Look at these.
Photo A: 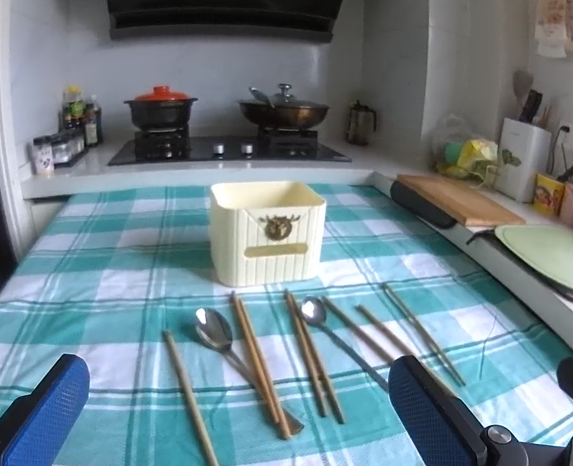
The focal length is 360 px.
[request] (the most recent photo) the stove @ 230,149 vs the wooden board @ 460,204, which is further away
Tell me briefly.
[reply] The stove, I'd say.
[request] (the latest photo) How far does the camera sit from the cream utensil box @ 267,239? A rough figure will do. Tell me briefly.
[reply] Somewhere near 510 millimetres.
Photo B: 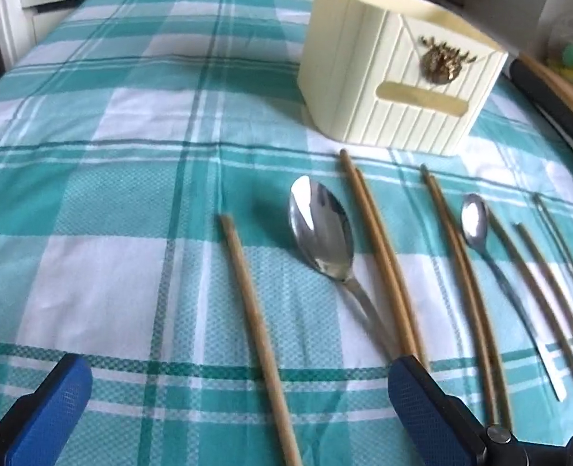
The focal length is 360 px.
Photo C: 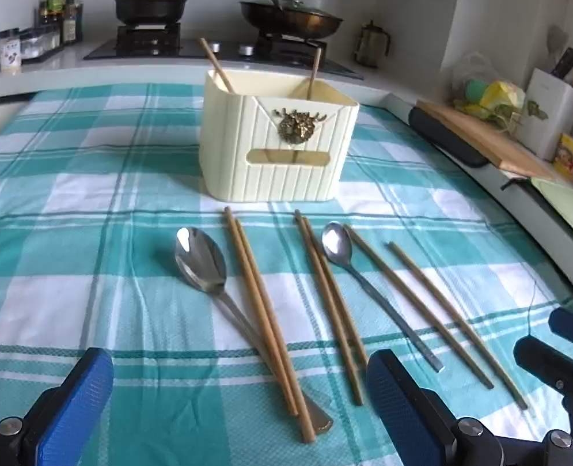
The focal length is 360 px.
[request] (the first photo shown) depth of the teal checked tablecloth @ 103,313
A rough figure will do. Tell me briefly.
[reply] I'd estimate 430 millimetres.
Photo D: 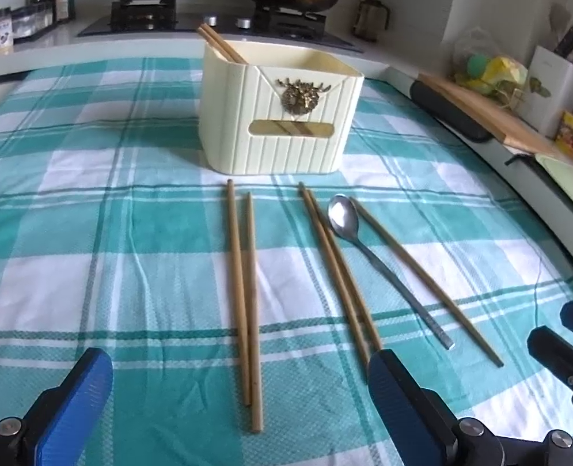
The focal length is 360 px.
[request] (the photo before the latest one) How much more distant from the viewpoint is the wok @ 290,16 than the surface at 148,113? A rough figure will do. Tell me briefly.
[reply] Approximately 279 millimetres.
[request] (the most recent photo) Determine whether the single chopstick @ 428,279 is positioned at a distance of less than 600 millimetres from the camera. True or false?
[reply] True
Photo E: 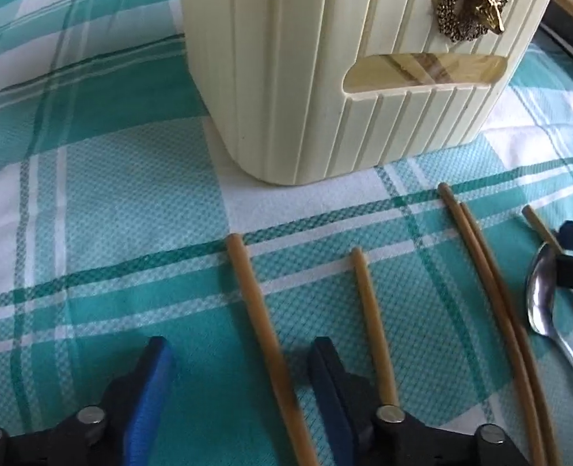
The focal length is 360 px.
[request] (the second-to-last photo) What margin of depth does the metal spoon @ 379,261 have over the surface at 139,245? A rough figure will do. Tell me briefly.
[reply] That's about 43 millimetres.
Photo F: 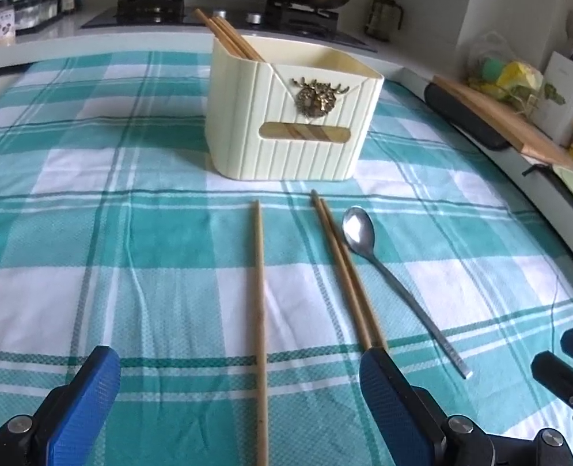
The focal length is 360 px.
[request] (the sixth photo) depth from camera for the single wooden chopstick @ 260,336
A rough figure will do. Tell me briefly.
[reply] The depth is 224 millimetres.
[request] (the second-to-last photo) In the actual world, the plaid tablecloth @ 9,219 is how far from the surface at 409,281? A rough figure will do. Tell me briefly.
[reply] Best guess: 188 millimetres.
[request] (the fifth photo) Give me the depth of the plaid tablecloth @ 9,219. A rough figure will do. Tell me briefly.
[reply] Roughly 135 millimetres from the viewpoint.
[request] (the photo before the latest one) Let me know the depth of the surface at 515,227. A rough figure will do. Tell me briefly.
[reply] The camera is 166 millimetres from the surface at 515,227.
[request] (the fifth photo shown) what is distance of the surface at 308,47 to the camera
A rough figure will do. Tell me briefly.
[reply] That's 98 millimetres.
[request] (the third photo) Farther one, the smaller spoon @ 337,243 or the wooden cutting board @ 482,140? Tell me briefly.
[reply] It would be the wooden cutting board.
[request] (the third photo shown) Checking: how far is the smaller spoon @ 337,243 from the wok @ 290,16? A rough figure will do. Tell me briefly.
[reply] Somewhere around 801 millimetres.
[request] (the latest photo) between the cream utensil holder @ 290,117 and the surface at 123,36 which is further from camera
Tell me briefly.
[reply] It would be the surface at 123,36.
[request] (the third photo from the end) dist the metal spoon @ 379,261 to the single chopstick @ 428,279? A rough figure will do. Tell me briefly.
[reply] Estimated: 51 millimetres.
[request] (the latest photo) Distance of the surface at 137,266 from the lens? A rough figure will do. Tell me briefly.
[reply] I'd estimate 246 millimetres.
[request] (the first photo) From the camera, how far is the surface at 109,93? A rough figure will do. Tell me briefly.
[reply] 1251 millimetres or so.
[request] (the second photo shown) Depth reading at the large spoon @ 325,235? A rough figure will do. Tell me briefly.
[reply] Maybe 209 millimetres.
